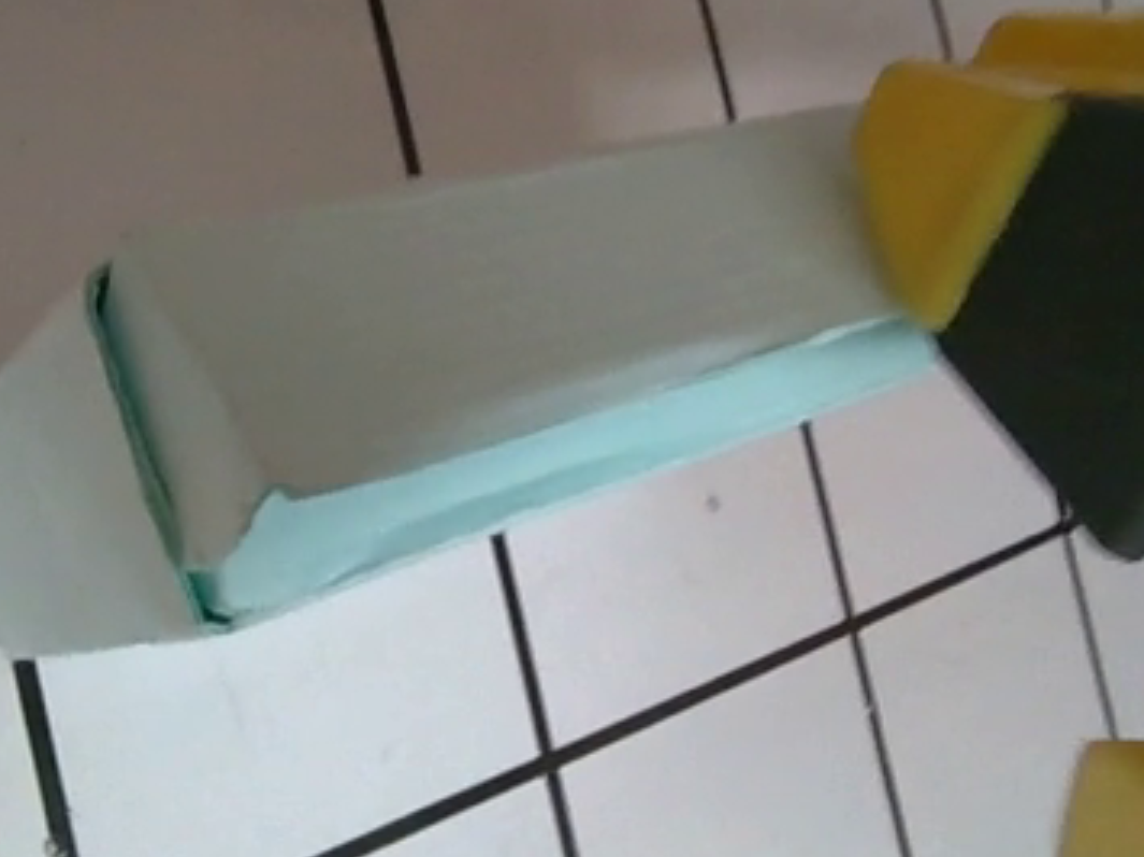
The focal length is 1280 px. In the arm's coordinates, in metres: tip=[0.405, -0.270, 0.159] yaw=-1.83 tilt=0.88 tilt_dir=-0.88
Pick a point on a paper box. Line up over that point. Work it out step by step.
Paper box: pixel (446, 346)
Spot straight below the gripper: (3, 694)
Offset right in the picture ≈ 0.012 m
Offset up in the picture ≈ 0.041 m
Picture right, in the arm's axes = (cos(yaw), sin(yaw)) = (cos(-1.83), sin(-1.83)) = (-0.256, -0.967)
Picture up, in the arm's axes = (-sin(yaw), cos(yaw)) = (0.967, -0.256)
Move = offset right · picture right + offset up · picture up = 0.012 · (-0.256, -0.967) + 0.041 · (0.967, -0.256) = (0.037, -0.022) m
Target = tip + move = (0.405, -0.270) + (0.037, -0.022) = (0.442, -0.292) m
Distance to move = √(0.037² + (-0.022)²) = 0.043 m
Lined up before the move (within 0.02 m)? 0.043 ≥ 0.02, so no
